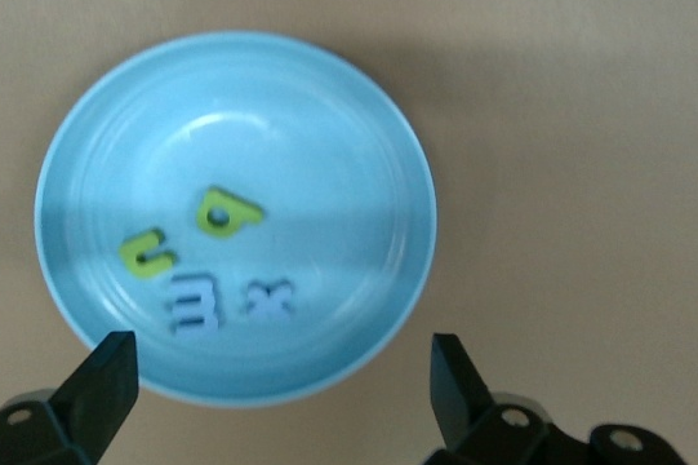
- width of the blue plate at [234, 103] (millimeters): 197
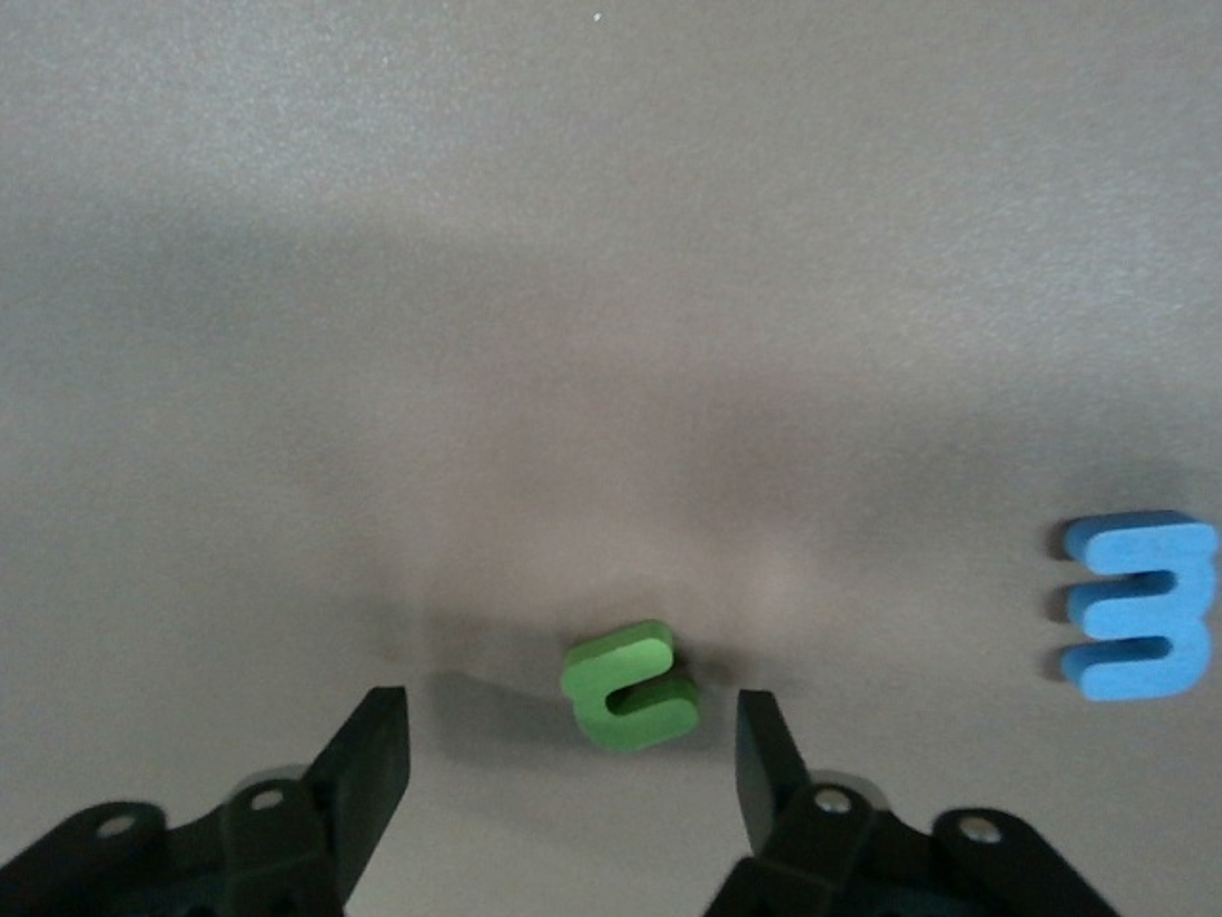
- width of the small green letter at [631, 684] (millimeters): 24
